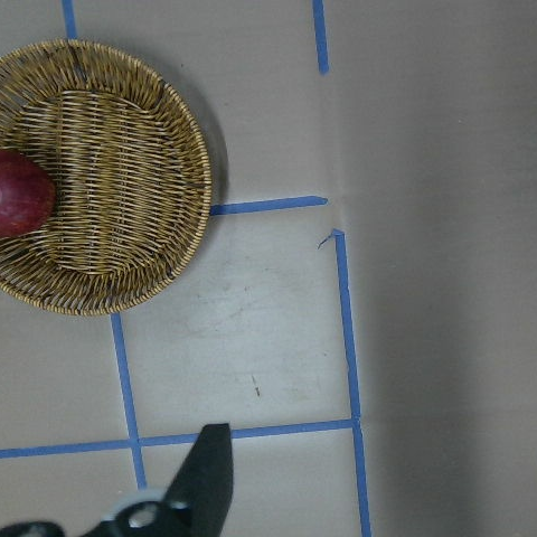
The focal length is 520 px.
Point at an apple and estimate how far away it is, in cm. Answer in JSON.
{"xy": [13, 189], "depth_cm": 44.5}
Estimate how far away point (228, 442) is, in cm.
14.7
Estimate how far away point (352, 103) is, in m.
0.502
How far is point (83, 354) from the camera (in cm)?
54.0
